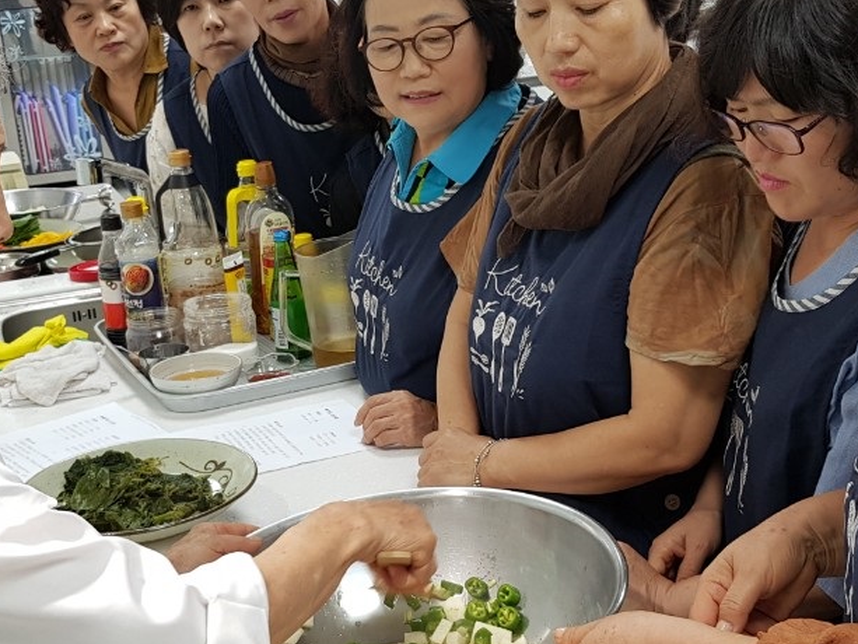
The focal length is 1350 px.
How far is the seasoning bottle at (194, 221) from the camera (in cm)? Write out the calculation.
Edges: (173, 152), (180, 310)
Actual size ≈ 26.7 cm
Size in the image = √((180 - 173)² + (310 - 152)²) = 158 px
Depth = focal length · actual size / size in the image = 1350 · 26.7 / 158 = 228.1 cm
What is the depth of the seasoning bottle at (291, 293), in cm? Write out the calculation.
Edges: (279, 227), (296, 359)
Actual size ≈ 22.5 cm
Size in the image = √((296 - 279)² + (359 - 227)²) = 133 px
Depth = focal length · actual size / size in the image = 1350 · 22.5 / 133 = 228.4 cm
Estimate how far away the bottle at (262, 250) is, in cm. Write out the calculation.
Edges: (263, 161), (270, 337)
Actual size ≈ 31.2 cm
Size in the image = √((270 - 263)² + (337 - 161)²) = 176 px
Depth = focal length · actual size / size in the image = 1350 · 31.2 / 176 = 239.3 cm
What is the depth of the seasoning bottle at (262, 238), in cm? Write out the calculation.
Edges: (264, 161), (270, 337)
Actual size ≈ 31.2 cm
Size in the image = √((270 - 264)² + (337 - 161)²) = 176 px
Depth = focal length · actual size / size in the image = 1350 · 31.2 / 176 = 239.3 cm
